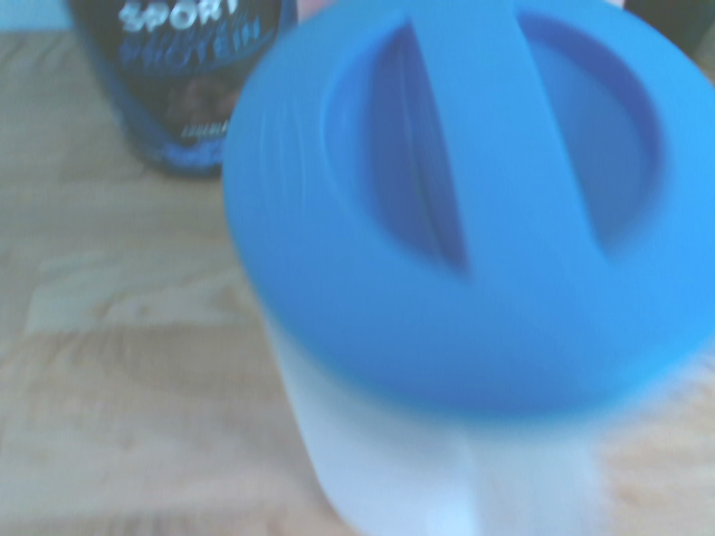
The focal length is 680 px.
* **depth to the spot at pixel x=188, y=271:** 40.5cm
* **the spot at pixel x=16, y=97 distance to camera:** 46.9cm
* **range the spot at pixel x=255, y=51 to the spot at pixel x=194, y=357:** 16.9cm
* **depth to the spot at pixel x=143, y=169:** 44.1cm
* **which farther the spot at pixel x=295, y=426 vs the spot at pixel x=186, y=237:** the spot at pixel x=186, y=237
